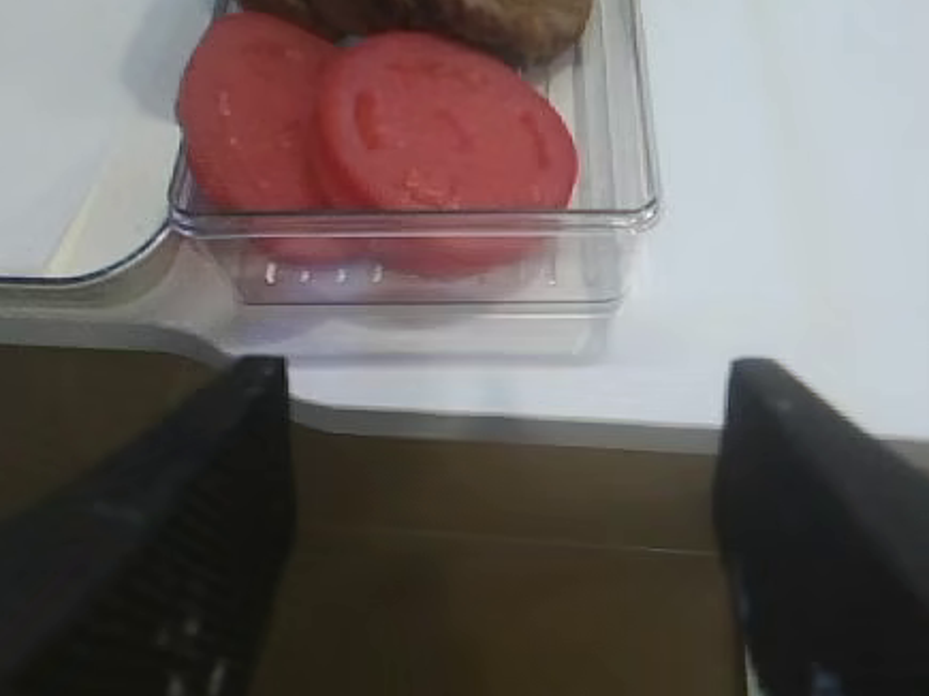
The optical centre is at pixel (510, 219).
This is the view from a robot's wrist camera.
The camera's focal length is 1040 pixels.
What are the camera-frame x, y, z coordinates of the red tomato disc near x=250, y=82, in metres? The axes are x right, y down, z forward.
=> -0.076, -0.040, 0.307
